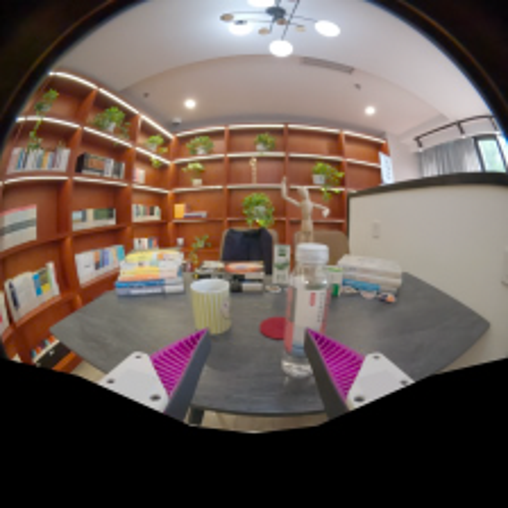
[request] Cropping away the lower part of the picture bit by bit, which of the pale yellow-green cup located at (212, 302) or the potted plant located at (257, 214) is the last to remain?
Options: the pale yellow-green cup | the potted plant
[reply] the potted plant
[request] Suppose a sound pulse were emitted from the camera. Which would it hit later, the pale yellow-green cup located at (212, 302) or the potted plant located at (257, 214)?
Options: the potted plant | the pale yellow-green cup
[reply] the potted plant
